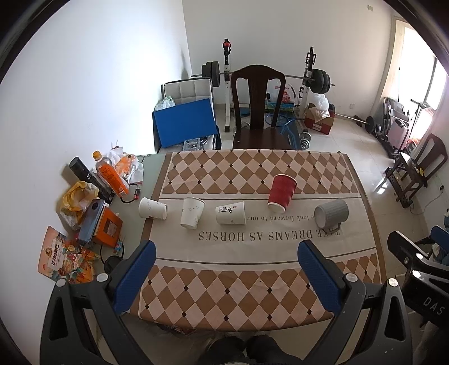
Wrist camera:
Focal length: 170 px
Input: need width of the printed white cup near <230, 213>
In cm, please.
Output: 6.4 cm.
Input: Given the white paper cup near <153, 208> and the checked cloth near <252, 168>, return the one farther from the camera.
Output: The checked cloth.
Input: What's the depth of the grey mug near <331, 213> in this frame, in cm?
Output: 47.4 cm.
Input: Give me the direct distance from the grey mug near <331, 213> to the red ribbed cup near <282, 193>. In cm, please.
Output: 18.0 cm.
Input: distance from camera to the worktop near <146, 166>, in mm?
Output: 749 mm.
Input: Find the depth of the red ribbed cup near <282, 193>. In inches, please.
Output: 21.4 in.
